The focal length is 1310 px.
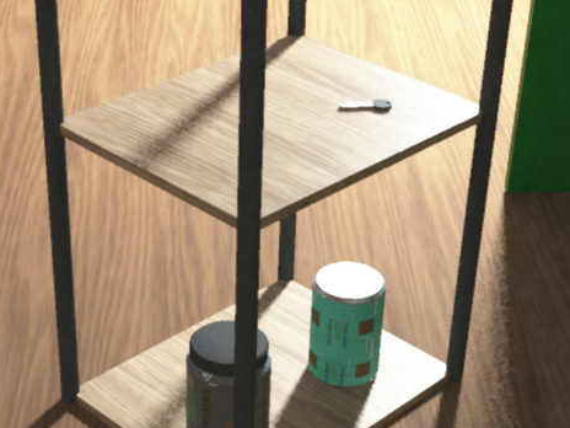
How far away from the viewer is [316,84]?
49.65 inches

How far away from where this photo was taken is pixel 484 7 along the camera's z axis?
2.33m

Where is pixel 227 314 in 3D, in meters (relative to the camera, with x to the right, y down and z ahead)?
(-0.063, 0.111, 1.449)

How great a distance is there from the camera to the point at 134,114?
118.8 centimetres

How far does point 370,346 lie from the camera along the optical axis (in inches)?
51.98

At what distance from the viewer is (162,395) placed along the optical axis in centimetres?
131.9

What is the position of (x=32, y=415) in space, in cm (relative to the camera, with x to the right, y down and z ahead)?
(-25.2, 20.0, 130.0)

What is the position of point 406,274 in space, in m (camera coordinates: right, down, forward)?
(0.143, 0.072, 1.554)

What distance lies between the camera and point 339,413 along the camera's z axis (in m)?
1.30

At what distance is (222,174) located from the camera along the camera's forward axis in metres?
1.10

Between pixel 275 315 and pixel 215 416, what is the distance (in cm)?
27.6

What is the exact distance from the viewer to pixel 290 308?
57.66 inches

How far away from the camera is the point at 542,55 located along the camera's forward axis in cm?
164.0

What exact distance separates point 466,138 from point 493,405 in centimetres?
61.7

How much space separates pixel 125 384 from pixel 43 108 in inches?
12.66

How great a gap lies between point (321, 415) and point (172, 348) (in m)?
0.19
